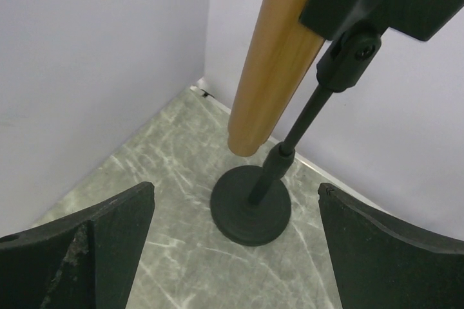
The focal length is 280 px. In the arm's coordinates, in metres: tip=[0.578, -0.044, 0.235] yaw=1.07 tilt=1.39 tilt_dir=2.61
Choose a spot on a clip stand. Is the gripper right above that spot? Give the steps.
Clip stand: at (251, 203)
Where the gripper would land: (214, 257)
Offset right in the image ~ 0.042 m
Offset up in the image ~ 0.066 m
Image right, in the arm's axes = (cos(yaw), sin(yaw)) = (cos(1.07), sin(1.07)) = (0.480, 0.877)
Image up, in the arm's axes = (-sin(yaw), cos(yaw)) = (-0.877, 0.480)
Move = offset right * image right + offset up * image up = 0.042 * (0.480, 0.877) + 0.066 * (-0.877, 0.480) = (-0.038, 0.069) m
Goal = tip + move = (0.578, -0.044) + (-0.038, 0.069) = (0.540, 0.025) m
Length of the move = sqrt((-0.038)**2 + 0.069**2) = 0.079 m
Lined up (within 0.02 m)? 0.079 >= 0.02, so no
